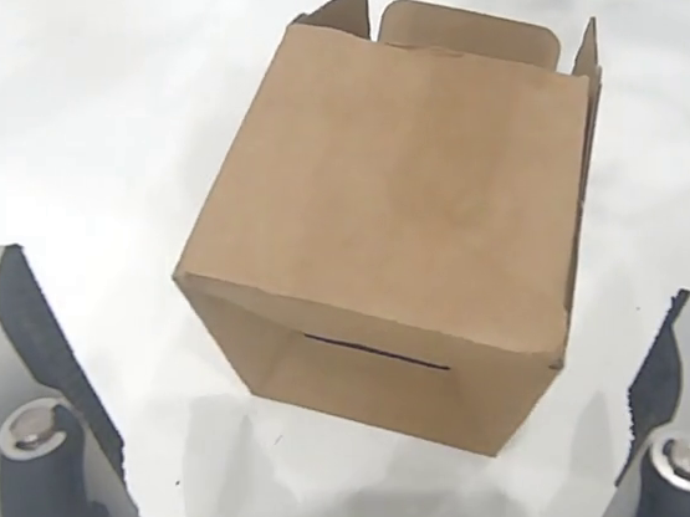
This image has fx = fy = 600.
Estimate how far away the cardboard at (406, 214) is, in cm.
13.2
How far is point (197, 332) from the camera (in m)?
0.205
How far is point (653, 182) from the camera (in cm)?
23.2
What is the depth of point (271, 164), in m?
0.138
